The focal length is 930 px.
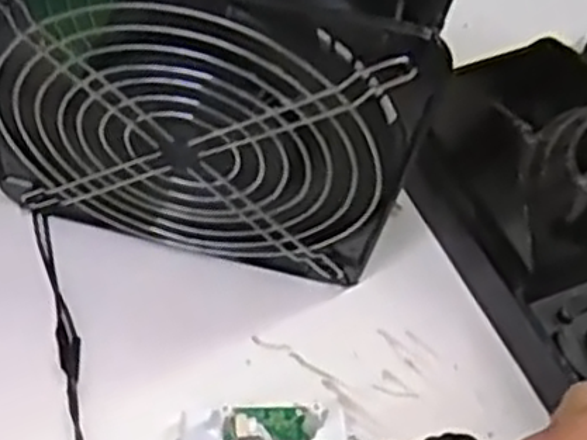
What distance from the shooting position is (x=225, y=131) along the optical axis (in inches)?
11.97

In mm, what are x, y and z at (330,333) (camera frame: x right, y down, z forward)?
(14, 45, 374)

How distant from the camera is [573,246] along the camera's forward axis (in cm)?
35.7

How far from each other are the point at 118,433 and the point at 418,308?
0.426ft

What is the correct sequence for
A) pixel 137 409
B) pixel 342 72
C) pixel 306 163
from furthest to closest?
pixel 137 409
pixel 306 163
pixel 342 72

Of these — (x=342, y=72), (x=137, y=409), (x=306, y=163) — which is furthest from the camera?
(x=137, y=409)

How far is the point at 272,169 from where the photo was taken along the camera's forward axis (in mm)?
316

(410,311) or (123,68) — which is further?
(410,311)

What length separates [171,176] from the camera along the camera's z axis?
13.03 inches

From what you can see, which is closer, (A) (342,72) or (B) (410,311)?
(A) (342,72)

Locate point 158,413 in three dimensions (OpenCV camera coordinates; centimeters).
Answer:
(-5.1, 7.3, 34.5)

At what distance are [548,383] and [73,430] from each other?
0.581ft

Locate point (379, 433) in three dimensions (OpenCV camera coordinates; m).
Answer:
(0.031, 0.080, 0.351)

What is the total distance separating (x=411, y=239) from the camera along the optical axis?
0.398m

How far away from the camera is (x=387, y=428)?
1.156 ft

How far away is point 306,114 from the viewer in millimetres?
288

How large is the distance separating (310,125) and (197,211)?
0.071 metres

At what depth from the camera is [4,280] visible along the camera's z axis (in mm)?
364

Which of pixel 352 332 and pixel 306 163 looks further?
pixel 352 332

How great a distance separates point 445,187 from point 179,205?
11.3 centimetres

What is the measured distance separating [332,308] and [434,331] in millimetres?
40

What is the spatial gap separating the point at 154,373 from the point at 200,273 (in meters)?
0.046

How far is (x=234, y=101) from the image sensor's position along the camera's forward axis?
291 millimetres
